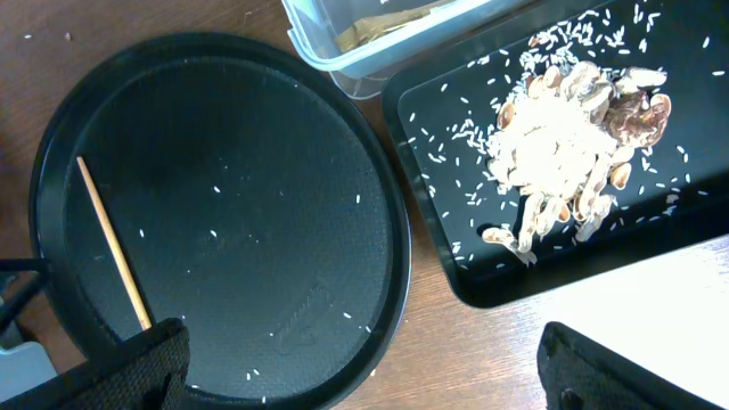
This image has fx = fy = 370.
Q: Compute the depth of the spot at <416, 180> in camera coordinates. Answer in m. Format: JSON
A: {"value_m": 0.300}
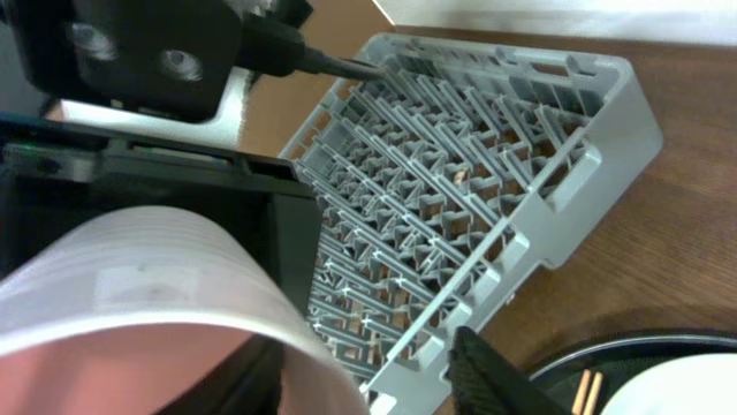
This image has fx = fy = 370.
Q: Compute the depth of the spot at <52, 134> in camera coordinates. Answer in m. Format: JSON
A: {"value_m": 0.111}
